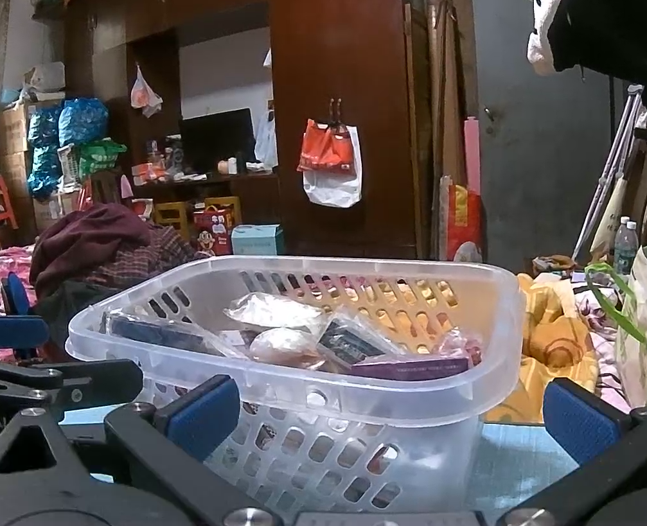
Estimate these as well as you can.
(1) Tell which is farther away: the spot at pixel [256, 259] or the spot at pixel [52, 390].
(A) the spot at pixel [256, 259]
(B) the spot at pixel [52, 390]
Solution: A
(2) What's the camera's distance to the spot at pixel [446, 186]?
(A) 255.4 cm
(B) 151.0 cm
(C) 89.3 cm
Solution: A
(3) What's the depth of the spot at pixel [534, 325] in this frame?
(A) 61.0 cm
(B) 99.2 cm
(C) 37.5 cm
Solution: B
(4) Range to the spot at pixel [91, 158]?
(A) 439.3 cm
(B) 189.3 cm
(C) 124.3 cm
(D) 288.4 cm
Solution: D
(5) Estimate the distance from the camera to the spot at pixel [283, 496].
(A) 26.0 cm
(B) 14.2 cm
(C) 7.8 cm
Solution: A
(6) Distance of the spot at pixel [450, 243] from the lens?
(A) 154.6 cm
(B) 257.7 cm
Solution: B
